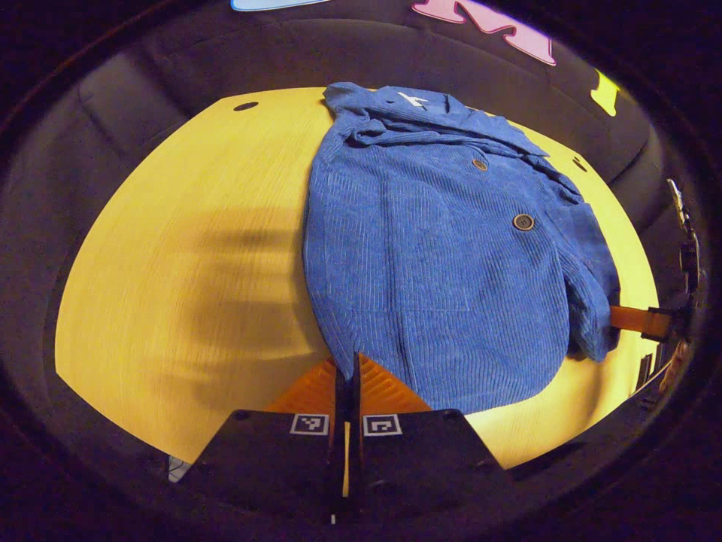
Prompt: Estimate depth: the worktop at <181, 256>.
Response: 7.2 inches

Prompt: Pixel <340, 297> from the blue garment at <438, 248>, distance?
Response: 3.8 inches

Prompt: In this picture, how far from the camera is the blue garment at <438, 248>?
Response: 7.8 inches

